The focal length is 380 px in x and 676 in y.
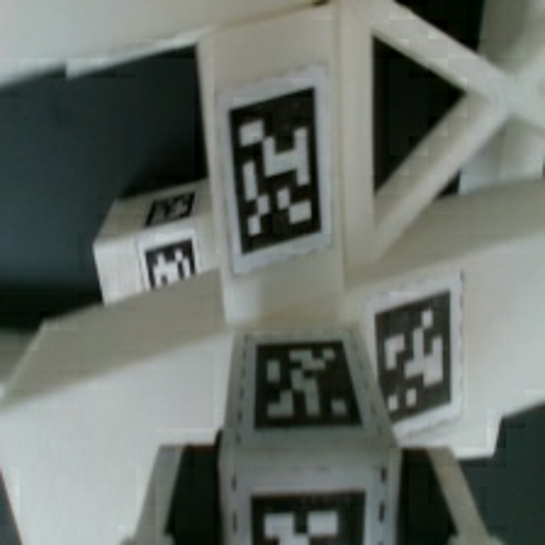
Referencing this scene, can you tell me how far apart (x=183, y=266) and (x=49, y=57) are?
0.298 feet

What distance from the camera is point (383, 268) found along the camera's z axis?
107 millimetres

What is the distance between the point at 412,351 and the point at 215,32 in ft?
0.235

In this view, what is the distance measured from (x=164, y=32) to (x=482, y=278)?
0.091 m

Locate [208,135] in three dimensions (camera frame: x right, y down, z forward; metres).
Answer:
(-0.017, -0.018, 0.093)

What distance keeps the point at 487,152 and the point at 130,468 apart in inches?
6.55

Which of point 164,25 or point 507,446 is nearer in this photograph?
point 164,25

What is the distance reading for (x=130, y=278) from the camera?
17.3 cm

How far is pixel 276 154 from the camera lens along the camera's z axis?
0.314ft

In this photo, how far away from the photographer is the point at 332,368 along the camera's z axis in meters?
0.079

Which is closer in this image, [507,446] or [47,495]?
[47,495]

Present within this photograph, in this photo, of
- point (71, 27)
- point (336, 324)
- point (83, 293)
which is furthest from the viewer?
point (83, 293)

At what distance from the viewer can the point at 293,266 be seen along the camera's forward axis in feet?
0.334

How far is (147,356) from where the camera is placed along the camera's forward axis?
0.344 feet

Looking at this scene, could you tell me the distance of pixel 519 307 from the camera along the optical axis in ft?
0.361

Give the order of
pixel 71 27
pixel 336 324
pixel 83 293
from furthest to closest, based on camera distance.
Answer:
pixel 83 293 > pixel 336 324 > pixel 71 27

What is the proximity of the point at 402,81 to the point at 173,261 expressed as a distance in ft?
0.391

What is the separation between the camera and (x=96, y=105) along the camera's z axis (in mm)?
183

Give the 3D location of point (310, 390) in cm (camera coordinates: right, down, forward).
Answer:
(0.7, 1.3, 7.5)

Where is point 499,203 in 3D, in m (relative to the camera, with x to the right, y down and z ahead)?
(0.067, -0.011, 0.116)

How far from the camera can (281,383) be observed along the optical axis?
0.076m

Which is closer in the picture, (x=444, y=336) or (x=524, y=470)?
(x=444, y=336)

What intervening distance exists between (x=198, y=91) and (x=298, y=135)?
10.4 centimetres
